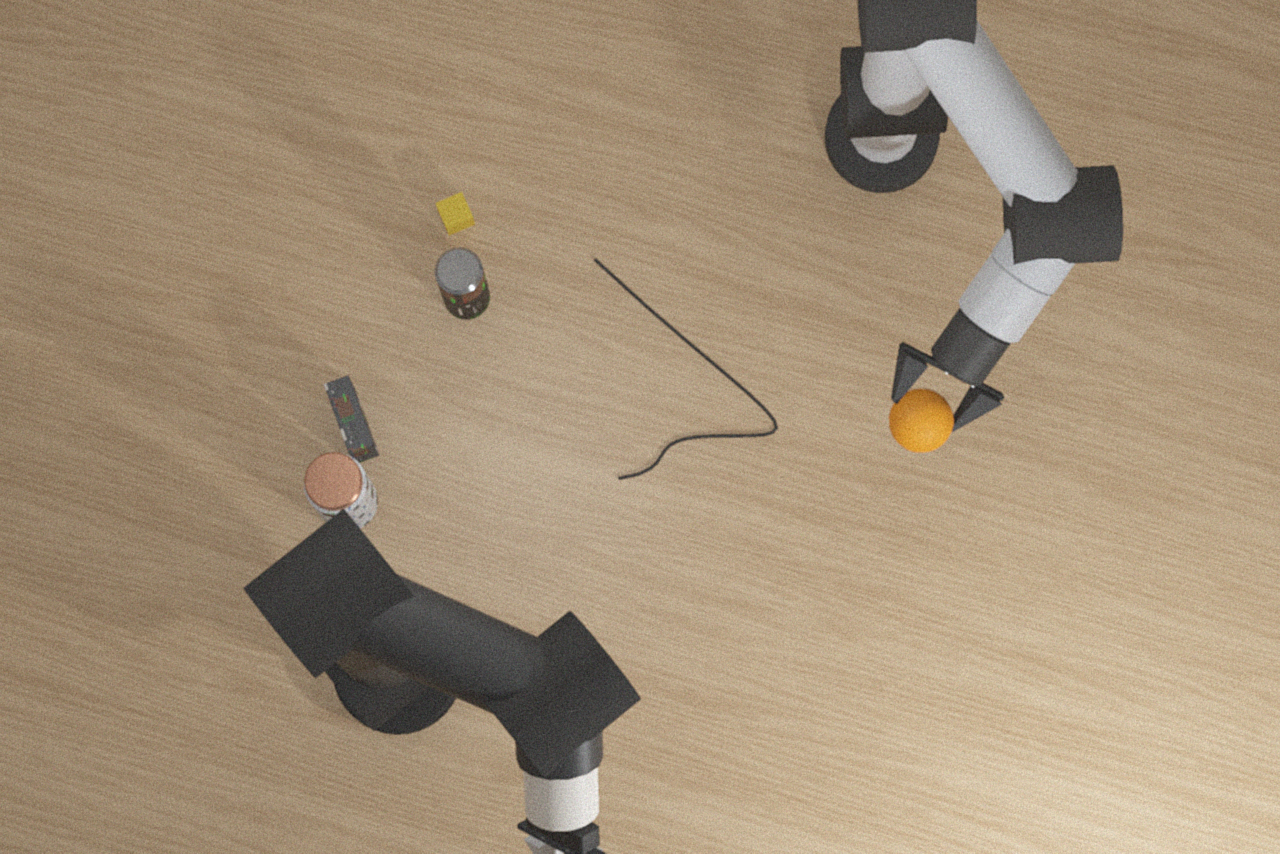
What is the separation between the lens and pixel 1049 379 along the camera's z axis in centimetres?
323.5

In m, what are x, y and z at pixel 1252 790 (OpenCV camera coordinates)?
(0.670, 0.398, 3.149)

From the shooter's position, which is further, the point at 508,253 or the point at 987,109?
the point at 508,253

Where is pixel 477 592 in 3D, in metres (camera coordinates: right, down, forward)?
(-0.181, 0.184, 3.197)

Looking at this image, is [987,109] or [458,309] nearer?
[987,109]

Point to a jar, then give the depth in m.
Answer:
(340, 488), 3.071 m

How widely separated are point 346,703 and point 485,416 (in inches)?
14.11

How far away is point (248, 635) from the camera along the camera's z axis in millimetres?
3191

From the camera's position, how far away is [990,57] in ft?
9.253

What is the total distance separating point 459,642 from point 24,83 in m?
1.042

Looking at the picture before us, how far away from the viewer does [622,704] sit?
105.99 inches

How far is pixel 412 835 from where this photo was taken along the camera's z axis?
314.9 centimetres

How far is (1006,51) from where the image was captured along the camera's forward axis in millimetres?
3306

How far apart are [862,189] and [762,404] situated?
0.274m

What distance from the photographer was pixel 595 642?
267.4 centimetres

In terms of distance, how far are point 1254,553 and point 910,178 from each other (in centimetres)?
56.7

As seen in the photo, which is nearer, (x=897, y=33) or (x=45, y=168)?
(x=897, y=33)

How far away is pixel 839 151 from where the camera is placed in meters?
3.250
